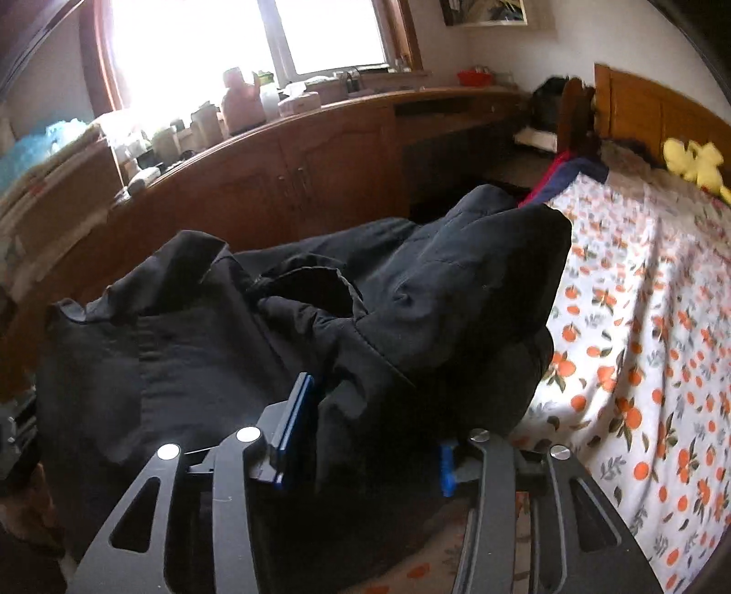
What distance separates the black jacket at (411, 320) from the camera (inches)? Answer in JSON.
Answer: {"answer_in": 3.9}
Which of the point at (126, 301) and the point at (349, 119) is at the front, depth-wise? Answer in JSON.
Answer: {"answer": "point at (126, 301)"}
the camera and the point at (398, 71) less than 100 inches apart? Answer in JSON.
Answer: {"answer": true}
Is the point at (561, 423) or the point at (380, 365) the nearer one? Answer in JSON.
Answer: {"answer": "point at (380, 365)"}
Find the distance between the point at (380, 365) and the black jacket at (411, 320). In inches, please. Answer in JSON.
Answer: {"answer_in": 0.8}
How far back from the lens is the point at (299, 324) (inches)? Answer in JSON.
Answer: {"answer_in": 5.0}
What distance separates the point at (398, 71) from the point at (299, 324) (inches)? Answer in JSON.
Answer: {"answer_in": 62.5}
